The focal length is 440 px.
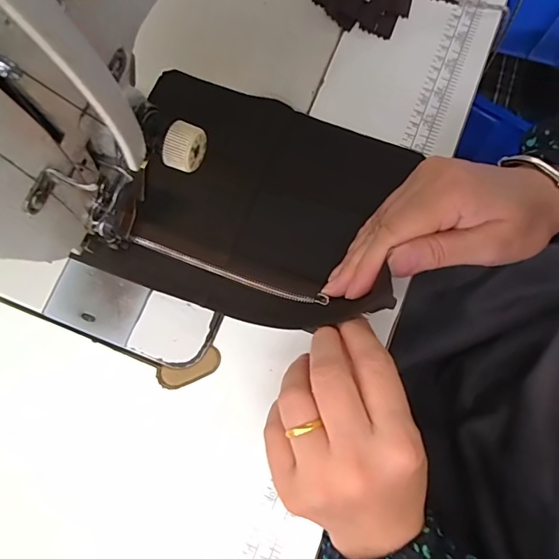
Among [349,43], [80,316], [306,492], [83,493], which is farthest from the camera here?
[83,493]

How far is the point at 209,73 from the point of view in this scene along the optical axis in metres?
0.339

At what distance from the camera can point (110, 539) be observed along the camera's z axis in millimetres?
376

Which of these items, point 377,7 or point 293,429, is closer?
point 293,429

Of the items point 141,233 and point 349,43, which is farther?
point 349,43

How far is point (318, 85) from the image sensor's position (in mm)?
337

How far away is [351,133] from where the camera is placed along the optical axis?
32.8 cm

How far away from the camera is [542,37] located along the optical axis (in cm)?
57.1

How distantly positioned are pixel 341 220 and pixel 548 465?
235 millimetres

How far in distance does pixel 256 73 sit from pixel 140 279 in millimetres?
179

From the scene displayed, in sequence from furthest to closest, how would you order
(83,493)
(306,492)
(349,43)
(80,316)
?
(83,493) → (349,43) → (80,316) → (306,492)

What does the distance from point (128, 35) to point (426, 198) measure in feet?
0.538

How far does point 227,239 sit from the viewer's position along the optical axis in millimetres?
305

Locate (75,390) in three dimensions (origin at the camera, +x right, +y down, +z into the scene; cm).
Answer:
(-18.5, 10.1, 39.9)

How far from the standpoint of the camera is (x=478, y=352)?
431 mm

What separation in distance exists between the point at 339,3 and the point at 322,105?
8.6cm

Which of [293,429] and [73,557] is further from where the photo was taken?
[73,557]

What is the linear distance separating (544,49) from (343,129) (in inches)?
17.55

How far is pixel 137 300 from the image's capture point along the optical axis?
307 mm

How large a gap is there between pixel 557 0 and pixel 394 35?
0.331 meters

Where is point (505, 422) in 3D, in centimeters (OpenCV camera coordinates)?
(19.0, 12.0, 37.0)

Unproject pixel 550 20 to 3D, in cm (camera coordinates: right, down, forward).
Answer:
(33.7, -32.2, 54.7)

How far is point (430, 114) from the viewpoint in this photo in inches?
12.94
